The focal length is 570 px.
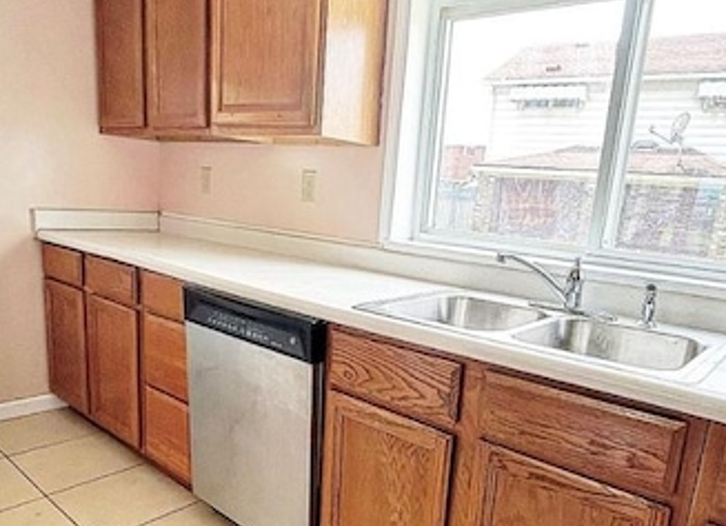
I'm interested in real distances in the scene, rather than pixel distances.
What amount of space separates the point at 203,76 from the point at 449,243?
114 cm

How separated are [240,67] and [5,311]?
160 cm

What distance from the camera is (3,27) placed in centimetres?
258

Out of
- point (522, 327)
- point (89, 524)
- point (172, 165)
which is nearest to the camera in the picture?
point (522, 327)

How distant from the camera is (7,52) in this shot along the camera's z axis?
8.51ft

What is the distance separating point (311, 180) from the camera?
2.38 metres

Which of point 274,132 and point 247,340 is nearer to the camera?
point 247,340

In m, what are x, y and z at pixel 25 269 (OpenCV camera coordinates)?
(-1.56, 0.05, 2.72)

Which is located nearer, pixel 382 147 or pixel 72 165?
pixel 382 147

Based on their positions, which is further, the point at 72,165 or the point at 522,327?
the point at 72,165

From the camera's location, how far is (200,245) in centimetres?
264

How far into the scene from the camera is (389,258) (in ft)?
6.86

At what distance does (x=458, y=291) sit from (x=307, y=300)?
534 millimetres

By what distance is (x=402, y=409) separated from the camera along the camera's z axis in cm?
133

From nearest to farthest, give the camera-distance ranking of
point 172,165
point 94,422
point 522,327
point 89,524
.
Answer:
point 522,327
point 89,524
point 94,422
point 172,165

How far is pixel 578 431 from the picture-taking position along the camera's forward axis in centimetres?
105

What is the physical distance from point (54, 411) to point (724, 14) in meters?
3.09

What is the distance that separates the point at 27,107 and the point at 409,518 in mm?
2429

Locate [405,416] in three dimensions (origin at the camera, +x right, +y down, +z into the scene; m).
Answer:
(0.10, 0.38, 1.33)

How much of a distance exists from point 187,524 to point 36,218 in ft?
5.35

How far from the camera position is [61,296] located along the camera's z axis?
2638 mm

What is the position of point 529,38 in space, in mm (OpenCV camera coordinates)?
(538, -698, 1926)

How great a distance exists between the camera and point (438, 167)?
2.12 metres
